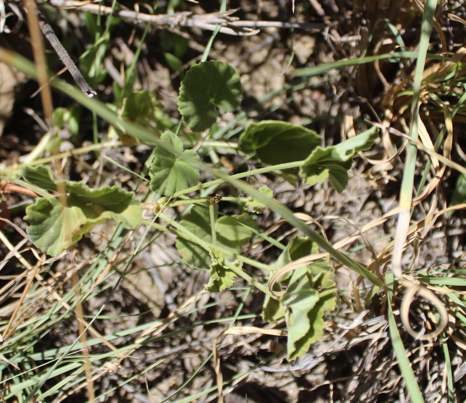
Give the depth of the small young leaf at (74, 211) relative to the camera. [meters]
around 0.173 metres

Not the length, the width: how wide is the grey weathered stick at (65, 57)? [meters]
around 0.003 metres

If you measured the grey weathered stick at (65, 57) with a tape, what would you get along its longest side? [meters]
around 0.031 metres

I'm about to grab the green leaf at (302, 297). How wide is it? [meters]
around 0.022 metres

